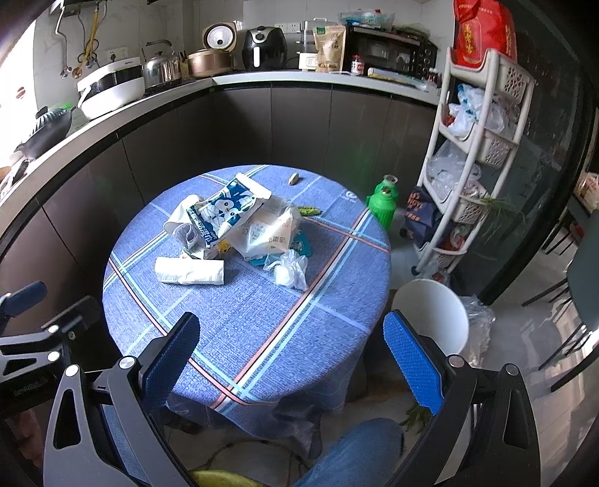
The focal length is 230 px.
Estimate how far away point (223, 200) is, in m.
0.336
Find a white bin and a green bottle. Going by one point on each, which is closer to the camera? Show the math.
White bin: at (431, 317), depth ≈ 49.1 cm
Green bottle: at (384, 206), depth ≈ 94.5 cm
Compare the depths: 49.1 < 94.5
Closer to the camera: white bin
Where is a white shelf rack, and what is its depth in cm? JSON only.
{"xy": [472, 150], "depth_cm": 54.8}
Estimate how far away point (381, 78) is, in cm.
88.0
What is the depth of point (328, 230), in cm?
42.5
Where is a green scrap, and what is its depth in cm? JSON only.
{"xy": [311, 212], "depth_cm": 45.5}
